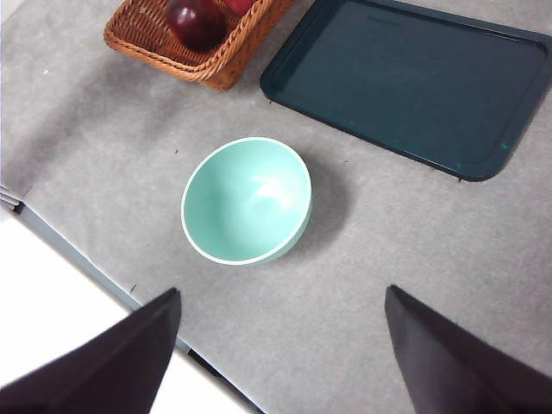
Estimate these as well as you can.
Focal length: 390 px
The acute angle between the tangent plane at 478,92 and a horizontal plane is 1°.
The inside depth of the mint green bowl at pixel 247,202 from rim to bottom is 5 cm.
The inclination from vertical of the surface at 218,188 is 22°.
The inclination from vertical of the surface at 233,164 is 24°.
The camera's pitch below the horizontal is 61°.
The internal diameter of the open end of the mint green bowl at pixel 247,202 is 11 cm.
